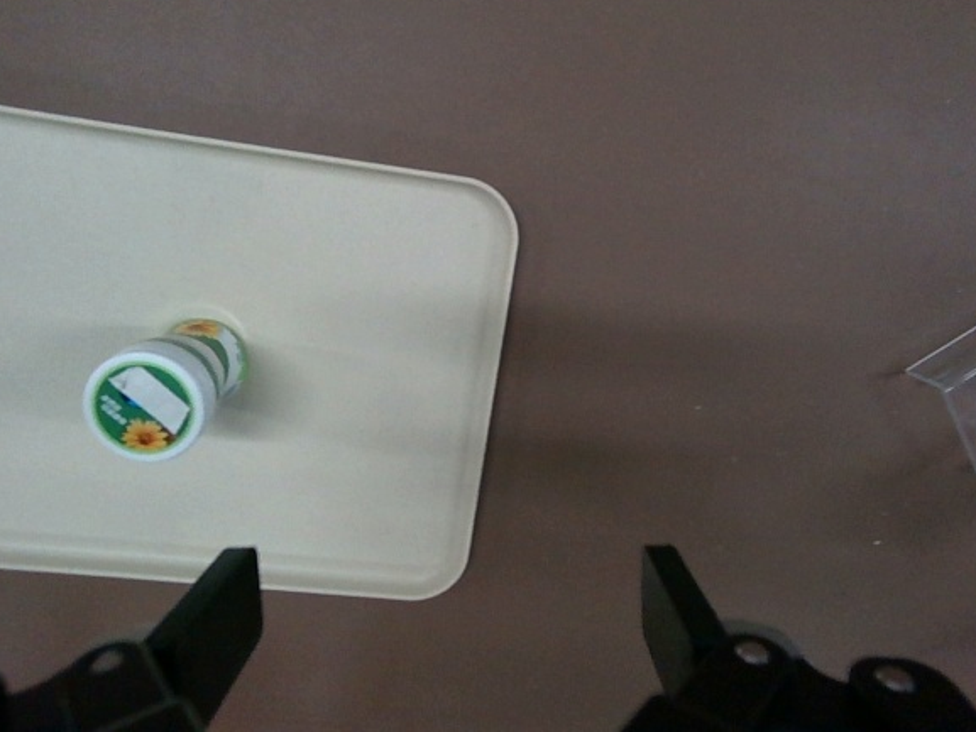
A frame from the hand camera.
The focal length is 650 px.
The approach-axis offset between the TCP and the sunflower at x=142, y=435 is 14.3 centimetres.
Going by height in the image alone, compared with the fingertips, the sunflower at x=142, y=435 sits higher.
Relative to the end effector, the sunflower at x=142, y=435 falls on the left.
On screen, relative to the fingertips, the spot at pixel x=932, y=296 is higher.
